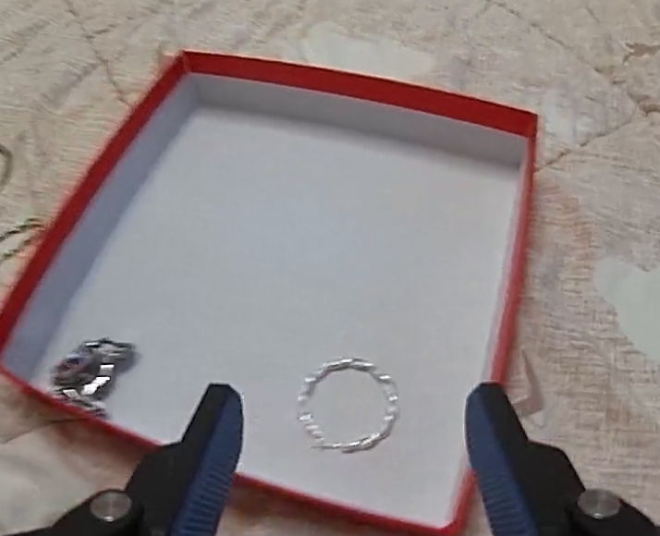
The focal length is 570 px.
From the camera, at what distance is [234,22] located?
0.406 meters

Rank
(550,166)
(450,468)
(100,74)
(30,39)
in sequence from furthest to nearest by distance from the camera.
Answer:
(30,39)
(100,74)
(550,166)
(450,468)

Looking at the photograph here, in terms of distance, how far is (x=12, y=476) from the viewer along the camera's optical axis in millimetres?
202

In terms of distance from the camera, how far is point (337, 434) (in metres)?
0.222

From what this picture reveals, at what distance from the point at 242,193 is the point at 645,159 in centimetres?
23.8

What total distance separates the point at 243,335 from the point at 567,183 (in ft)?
0.621

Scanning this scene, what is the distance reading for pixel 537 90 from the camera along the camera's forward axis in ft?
1.113

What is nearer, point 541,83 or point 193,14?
point 541,83

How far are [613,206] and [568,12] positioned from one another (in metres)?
0.222

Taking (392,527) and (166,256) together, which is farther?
(166,256)

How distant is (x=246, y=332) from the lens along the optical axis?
25.0 cm

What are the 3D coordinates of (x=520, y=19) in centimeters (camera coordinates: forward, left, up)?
(39.8, -14.9, 19.5)

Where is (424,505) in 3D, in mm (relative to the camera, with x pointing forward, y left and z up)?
(203, -36, -92)

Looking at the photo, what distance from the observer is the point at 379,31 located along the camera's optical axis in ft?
1.264

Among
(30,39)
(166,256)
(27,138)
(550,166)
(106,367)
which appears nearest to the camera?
(106,367)

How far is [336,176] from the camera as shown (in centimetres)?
29.8

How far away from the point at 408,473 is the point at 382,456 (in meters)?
0.012

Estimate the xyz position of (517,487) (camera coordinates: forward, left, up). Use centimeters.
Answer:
(7.7, -2.8, -3.3)

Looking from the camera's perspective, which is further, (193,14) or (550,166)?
(193,14)

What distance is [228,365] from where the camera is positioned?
24.1cm

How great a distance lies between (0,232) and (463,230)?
0.827 feet

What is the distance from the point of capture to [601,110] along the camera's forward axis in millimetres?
330

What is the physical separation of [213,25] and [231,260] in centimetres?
22.9
